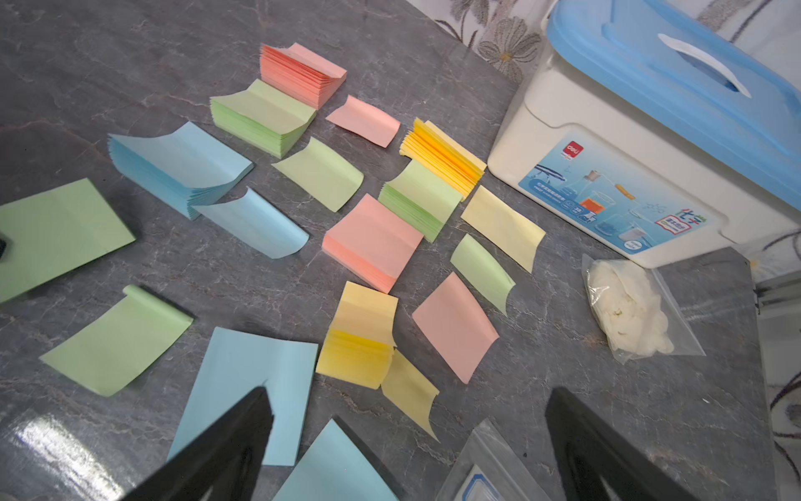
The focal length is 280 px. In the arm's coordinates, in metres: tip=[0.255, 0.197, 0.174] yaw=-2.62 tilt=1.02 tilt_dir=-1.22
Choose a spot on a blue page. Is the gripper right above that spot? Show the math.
Blue page: pixel (246, 360)
Spot straight below the gripper: (356, 415)
Offset right in the image ≈ -0.089 m
Offset up in the image ≈ 0.032 m
Image right, in the arm's axes = (cos(yaw), sin(yaw)) = (cos(-2.62), sin(-2.62)) = (-0.867, -0.498)
Image up, in the arm's axes = (-sin(yaw), cos(yaw)) = (0.498, -0.867)
Move = offset right × image right + offset up × image up = -0.089 × (-0.867, -0.498) + 0.032 × (0.498, -0.867) = (0.093, 0.017) m
Goal = tip + move = (0.255, 0.197) + (0.093, 0.017) = (0.348, 0.214) m
Distance to move = √(0.093² + 0.017²) = 0.095 m
Lined up (within 0.02 m)? 0.095 ≥ 0.02, so no
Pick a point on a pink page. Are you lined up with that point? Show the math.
Pink page: pixel (452, 320)
Spot straight below the gripper: (356, 415)
Offset right in the image ≈ 0.088 m
Offset up in the image ≈ 0.079 m
Image right, in the arm's axes = (cos(yaw), sin(yaw)) = (cos(-2.62), sin(-2.62)) = (-0.867, -0.498)
Image up, in the arm's axes = (-sin(yaw), cos(yaw)) = (0.498, -0.867)
Move = offset right × image right + offset up × image up = 0.088 × (-0.867, -0.498) + 0.079 × (0.498, -0.867) = (-0.037, -0.112) m
Goal = tip + move = (0.255, 0.197) + (-0.037, -0.112) = (0.218, 0.085) m
Distance to move = √((-0.037)² + (-0.112)²) = 0.118 m
Lined up (within 0.02 m)? 0.118 ≥ 0.02, so no
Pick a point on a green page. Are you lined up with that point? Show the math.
Green page: pixel (121, 343)
Spot straight below the gripper: (356, 415)
Offset right in the image ≈ -0.182 m
Offset up in the image ≈ 0.042 m
Image right, in the arm's axes = (cos(yaw), sin(yaw)) = (cos(-2.62), sin(-2.62)) = (-0.867, -0.498)
Image up, in the arm's axes = (-sin(yaw), cos(yaw)) = (0.498, -0.867)
Move = offset right × image right + offset up × image up = -0.182 × (-0.867, -0.498) + 0.042 × (0.498, -0.867) = (0.179, 0.054) m
Goal = tip + move = (0.255, 0.197) + (0.179, 0.054) = (0.434, 0.251) m
Distance to move = √(0.179² + 0.054²) = 0.187 m
Lined up (within 0.02 m)? 0.187 ≥ 0.02, so no
